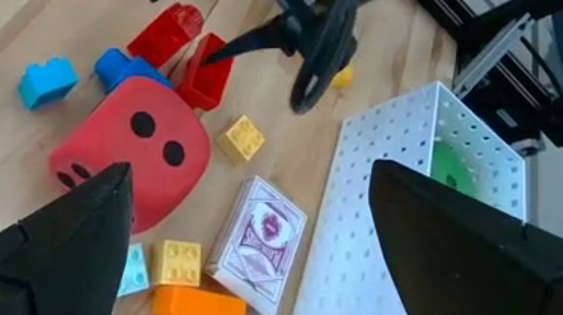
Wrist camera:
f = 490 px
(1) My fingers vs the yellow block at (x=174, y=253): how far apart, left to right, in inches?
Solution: left by 1.5
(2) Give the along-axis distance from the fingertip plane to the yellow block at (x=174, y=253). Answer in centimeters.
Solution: 20.3
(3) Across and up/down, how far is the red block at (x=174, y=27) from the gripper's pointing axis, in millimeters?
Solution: left by 40, down by 27
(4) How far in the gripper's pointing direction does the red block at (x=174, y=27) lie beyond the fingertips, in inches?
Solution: 11.2
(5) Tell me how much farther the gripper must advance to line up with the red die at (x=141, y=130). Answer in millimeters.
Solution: 189
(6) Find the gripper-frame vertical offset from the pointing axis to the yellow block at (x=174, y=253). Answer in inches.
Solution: down by 7.0
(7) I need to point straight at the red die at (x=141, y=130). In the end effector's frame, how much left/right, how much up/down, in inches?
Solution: left by 2.2, down by 2.9
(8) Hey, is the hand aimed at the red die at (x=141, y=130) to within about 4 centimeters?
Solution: Nope.
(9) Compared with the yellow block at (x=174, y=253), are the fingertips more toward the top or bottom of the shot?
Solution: Top.
